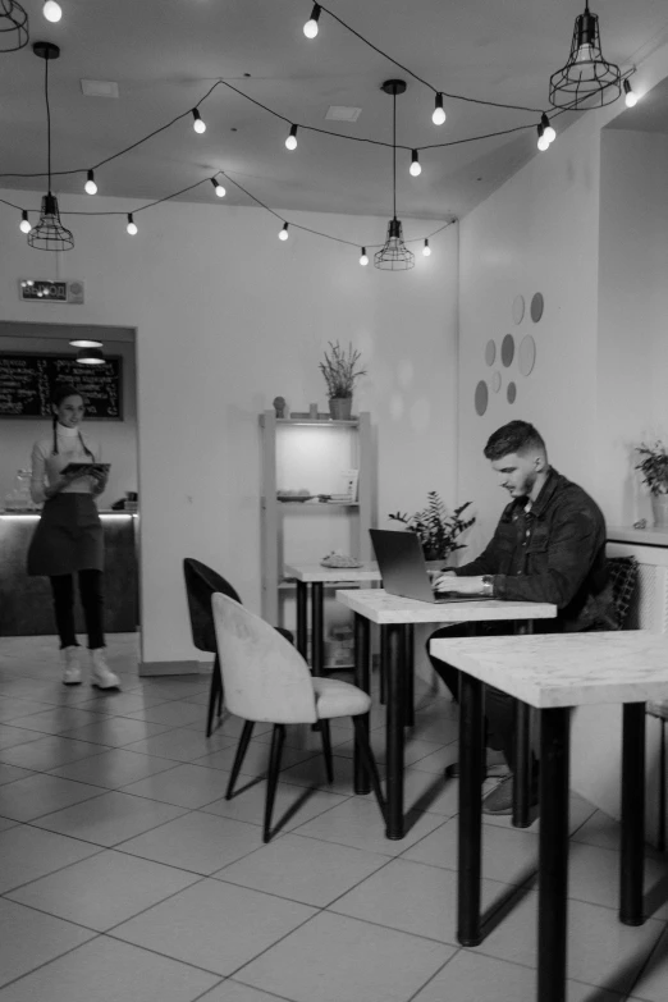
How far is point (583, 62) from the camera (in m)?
2.631
